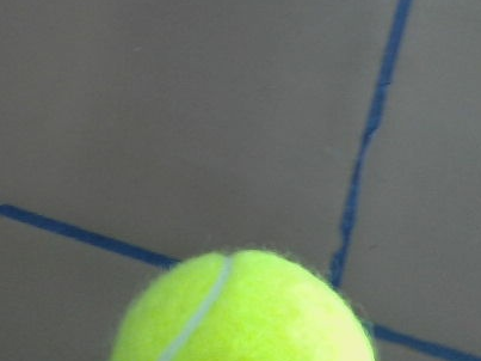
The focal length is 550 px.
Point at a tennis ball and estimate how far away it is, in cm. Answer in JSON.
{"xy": [244, 324], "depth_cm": 12.3}
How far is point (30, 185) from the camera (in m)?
0.436
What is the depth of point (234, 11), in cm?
44.0
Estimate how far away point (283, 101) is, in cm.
42.5
